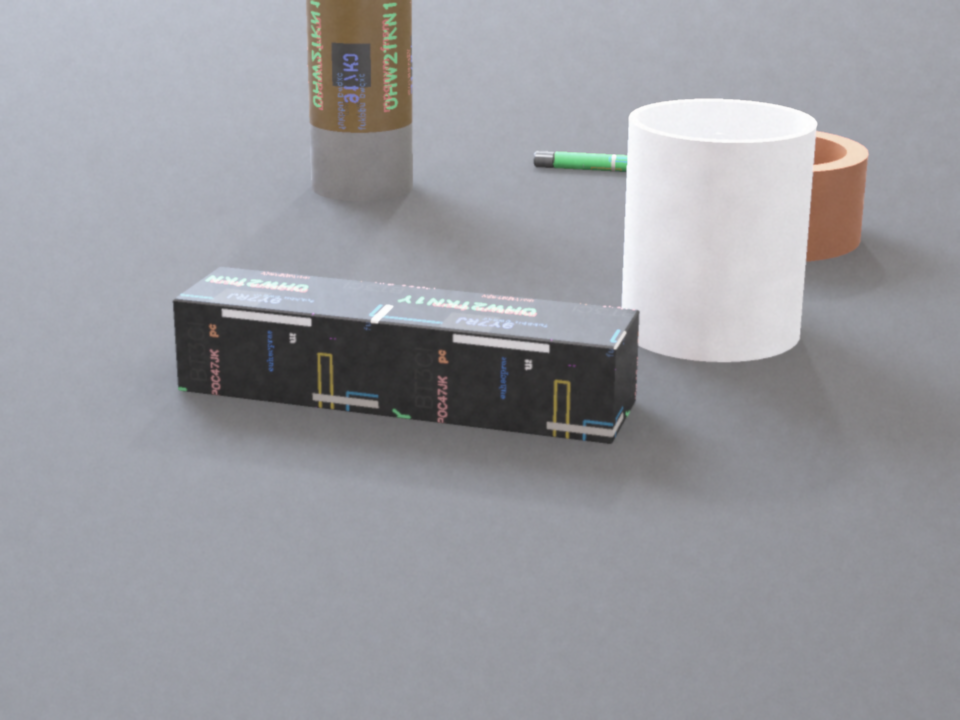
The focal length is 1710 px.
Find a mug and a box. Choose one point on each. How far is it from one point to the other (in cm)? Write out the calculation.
Mug: pixel (717, 227), depth ≈ 72.9 cm
Box: pixel (410, 352), depth ≈ 67.7 cm
Offset in the image plane ≈ 13.9 cm
Depth offset = 72.9 − 67.7 = 5.2 cm
Distance = √(offset in the image plane² + depth offset²) = √(13.9² + 5.2²) = 14.8 cm
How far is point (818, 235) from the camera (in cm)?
88.2
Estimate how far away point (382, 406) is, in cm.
68.9
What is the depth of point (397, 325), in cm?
67.5
